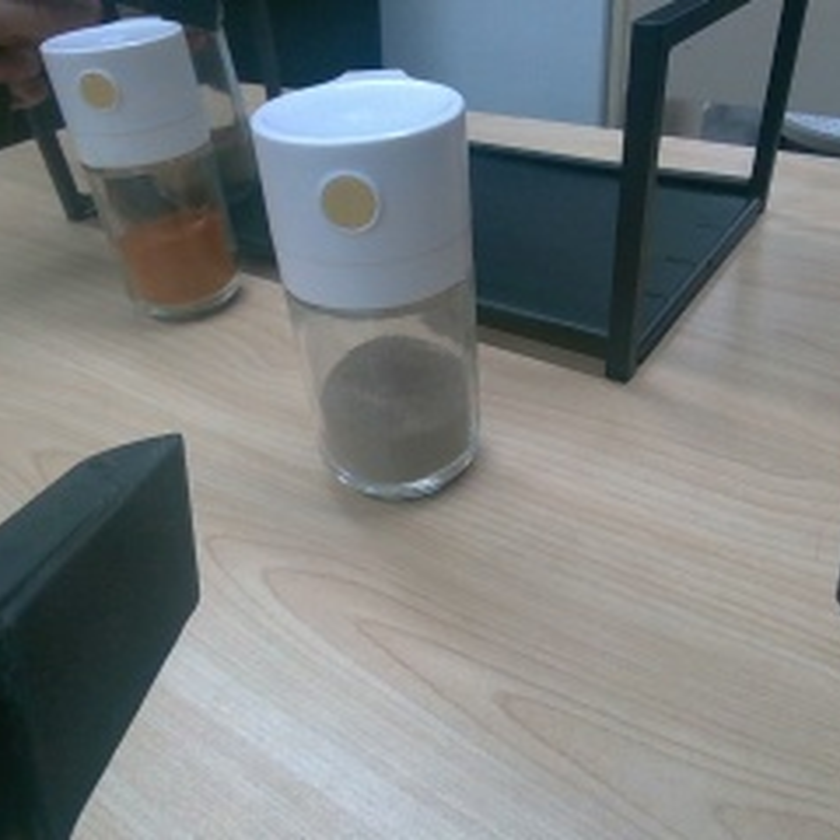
**Question:** Need the closer of the orange jar at (152, 166) and the dark jar at (386, 285) to the camera.
**Answer:** The dark jar.

**Question:** Actual length of the dark jar at (386, 285), please. Answer in centimeters. A rough figure will do.
**Answer:** 14 centimetres.

**Question:** Can you estimate how wide the dark jar at (386, 285) actually is? Answer in centimeters. A rough figure will do.
**Answer:** 6 centimetres.

